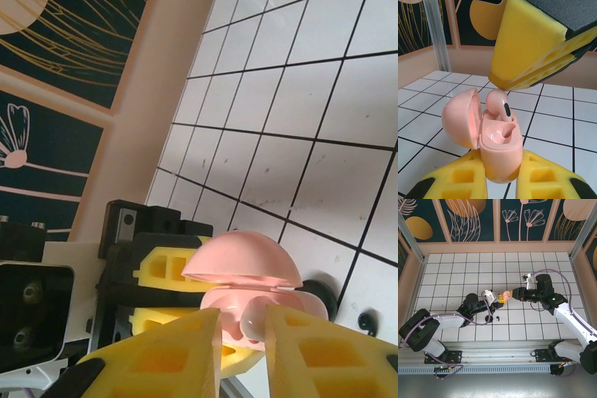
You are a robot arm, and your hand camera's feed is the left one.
- lateral delta fingertips to the black earbud at 369,319
- Right 0.115 metres.
- fingertips to the black earbud at 369,319, forward component along the approach axis only?
- 0.142 metres.
